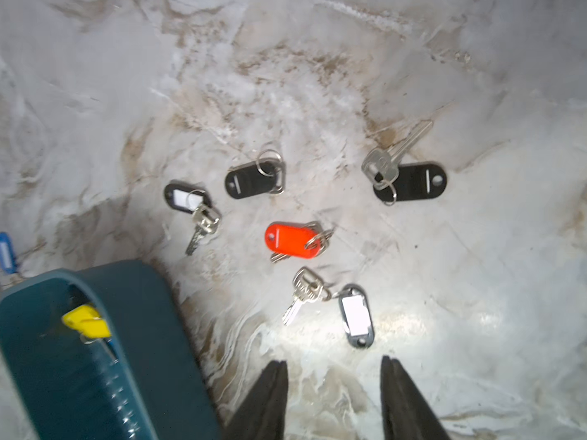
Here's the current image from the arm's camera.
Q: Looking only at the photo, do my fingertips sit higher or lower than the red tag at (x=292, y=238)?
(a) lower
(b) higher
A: a
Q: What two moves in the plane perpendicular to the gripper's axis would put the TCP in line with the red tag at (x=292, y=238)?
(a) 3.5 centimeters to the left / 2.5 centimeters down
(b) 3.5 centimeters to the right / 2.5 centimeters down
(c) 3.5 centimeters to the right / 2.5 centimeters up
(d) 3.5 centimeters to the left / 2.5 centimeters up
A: a
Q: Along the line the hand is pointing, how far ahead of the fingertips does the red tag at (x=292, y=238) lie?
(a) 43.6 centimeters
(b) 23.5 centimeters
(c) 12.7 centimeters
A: c
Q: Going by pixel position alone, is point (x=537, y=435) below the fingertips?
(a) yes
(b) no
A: a
